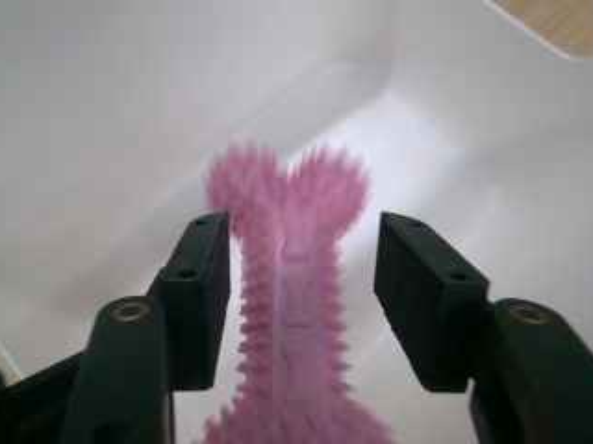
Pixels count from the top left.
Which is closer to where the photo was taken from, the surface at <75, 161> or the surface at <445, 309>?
the surface at <445, 309>

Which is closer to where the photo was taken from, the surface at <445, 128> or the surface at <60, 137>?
the surface at <60, 137>

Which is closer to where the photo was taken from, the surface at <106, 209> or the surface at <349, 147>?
the surface at <106, 209>

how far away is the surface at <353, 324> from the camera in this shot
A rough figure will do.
231 millimeters

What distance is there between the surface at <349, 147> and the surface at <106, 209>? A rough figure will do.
152 millimeters

